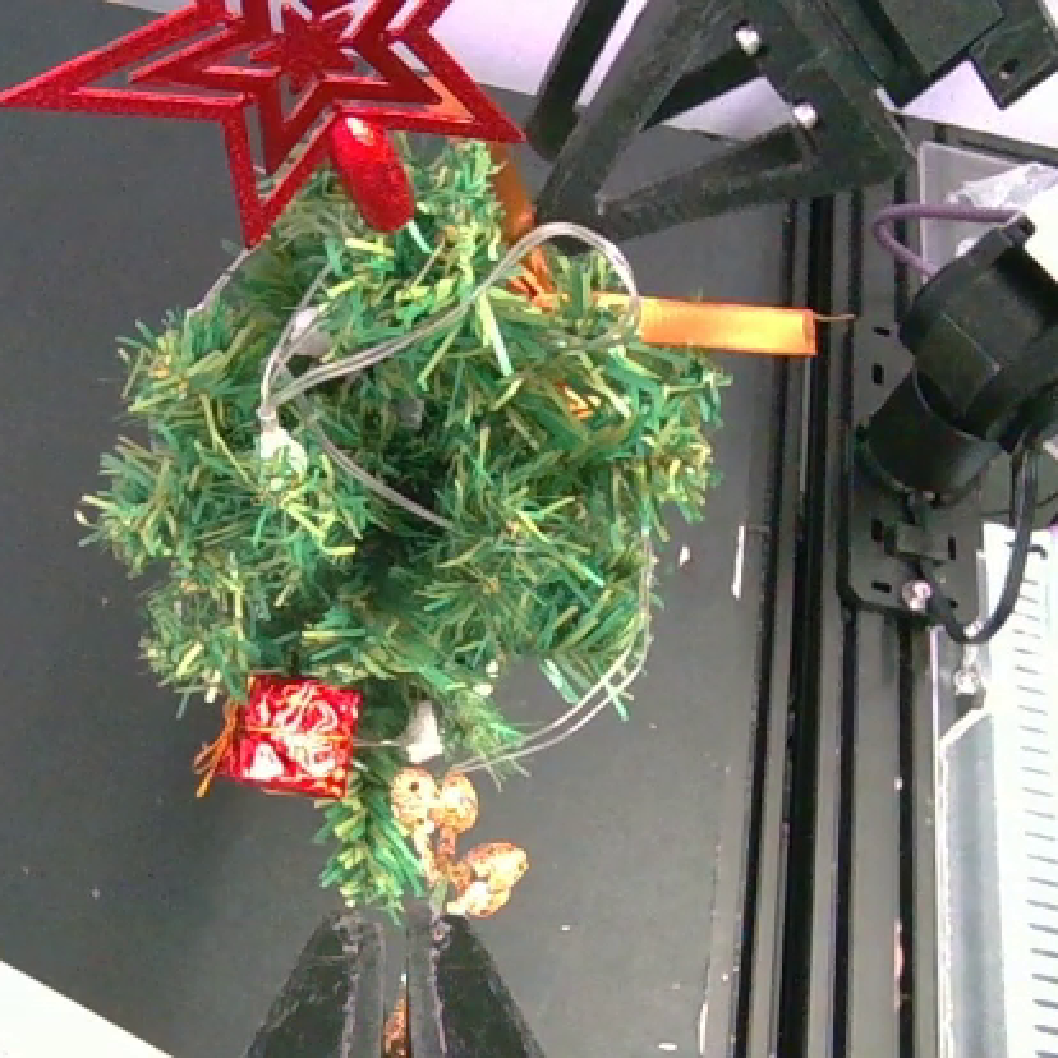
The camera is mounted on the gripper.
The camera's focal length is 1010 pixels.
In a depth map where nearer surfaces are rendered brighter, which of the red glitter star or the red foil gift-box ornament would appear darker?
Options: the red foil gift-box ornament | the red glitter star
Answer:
the red foil gift-box ornament
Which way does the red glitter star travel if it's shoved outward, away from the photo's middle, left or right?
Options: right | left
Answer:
left
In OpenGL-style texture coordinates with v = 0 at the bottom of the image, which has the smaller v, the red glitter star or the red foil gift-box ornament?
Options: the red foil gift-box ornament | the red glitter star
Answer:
the red foil gift-box ornament
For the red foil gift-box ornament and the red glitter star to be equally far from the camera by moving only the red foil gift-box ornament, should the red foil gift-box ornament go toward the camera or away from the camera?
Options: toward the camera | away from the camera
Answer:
toward the camera
